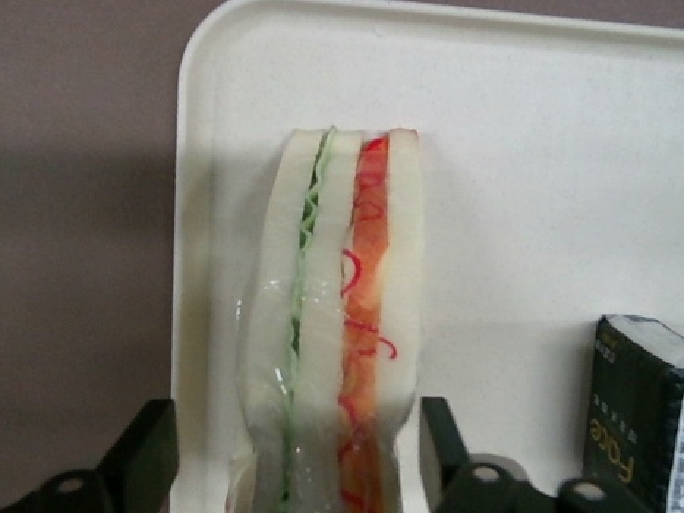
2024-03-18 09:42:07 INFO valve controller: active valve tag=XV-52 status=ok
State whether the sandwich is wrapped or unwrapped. Wrapped in clear plastic
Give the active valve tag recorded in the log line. XV-52
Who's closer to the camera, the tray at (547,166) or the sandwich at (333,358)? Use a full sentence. In the depth comparison of the tray at (547,166) and the sandwich at (333,358), the closer one is the sandwich.
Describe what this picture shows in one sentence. A wrapped sandwich lies on a pale tray between two black gripper fingers, with a dark printed packet off to the right.
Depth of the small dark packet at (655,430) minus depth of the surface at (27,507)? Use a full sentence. The range offset of the small dark packet at (655,430) beyond the surface at (27,507) is 2.9 inches.
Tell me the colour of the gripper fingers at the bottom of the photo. The gripper fingers are black.
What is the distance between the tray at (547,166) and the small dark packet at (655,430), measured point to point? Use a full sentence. The segment joining the tray at (547,166) and the small dark packet at (655,430) has a length of 4.0 inches.
